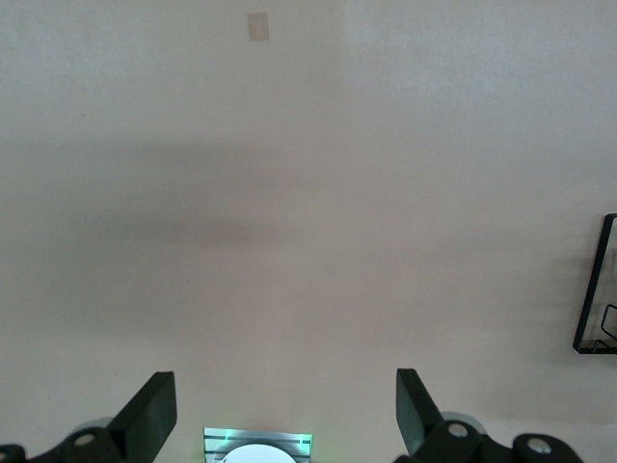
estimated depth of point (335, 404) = 25.2 inches
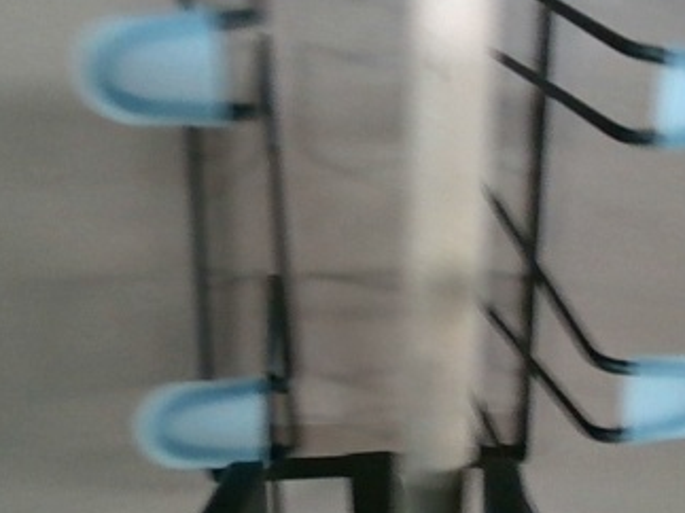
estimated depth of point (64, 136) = 12.1 inches
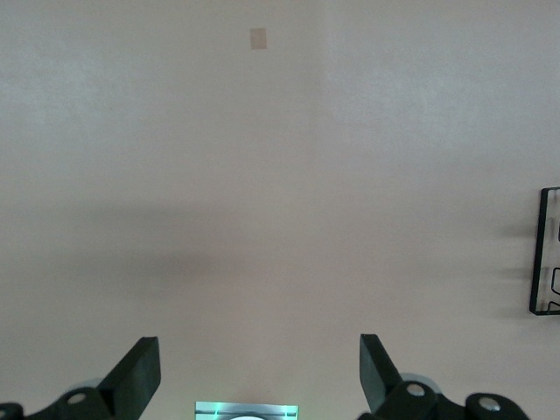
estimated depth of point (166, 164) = 21.5 inches
